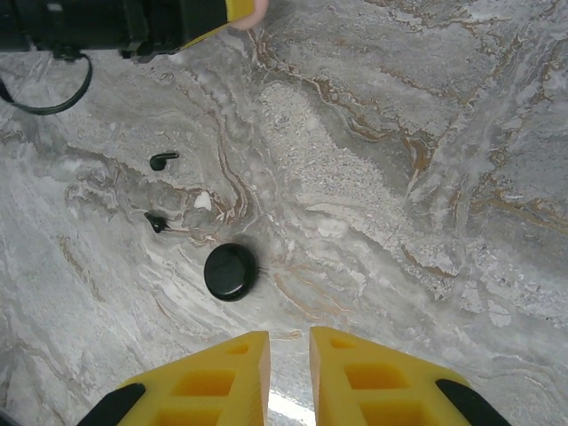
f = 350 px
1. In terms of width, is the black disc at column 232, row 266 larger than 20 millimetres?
Yep.
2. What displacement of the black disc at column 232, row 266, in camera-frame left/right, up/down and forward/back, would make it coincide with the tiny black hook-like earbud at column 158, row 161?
88 millimetres to the left / 97 millimetres up / 75 millimetres forward.
